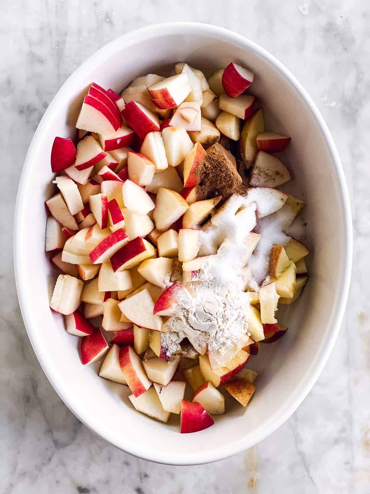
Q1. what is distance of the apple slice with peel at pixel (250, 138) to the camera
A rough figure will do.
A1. about 0.46 metres

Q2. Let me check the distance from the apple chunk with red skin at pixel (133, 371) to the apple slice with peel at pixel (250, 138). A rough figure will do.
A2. about 0.18 metres

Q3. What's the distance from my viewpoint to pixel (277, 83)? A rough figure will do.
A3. about 0.44 metres

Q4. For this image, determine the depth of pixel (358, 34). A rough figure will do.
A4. about 0.50 metres

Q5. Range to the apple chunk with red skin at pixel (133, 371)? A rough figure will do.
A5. about 0.45 metres

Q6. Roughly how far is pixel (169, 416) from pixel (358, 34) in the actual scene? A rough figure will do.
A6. about 0.31 metres

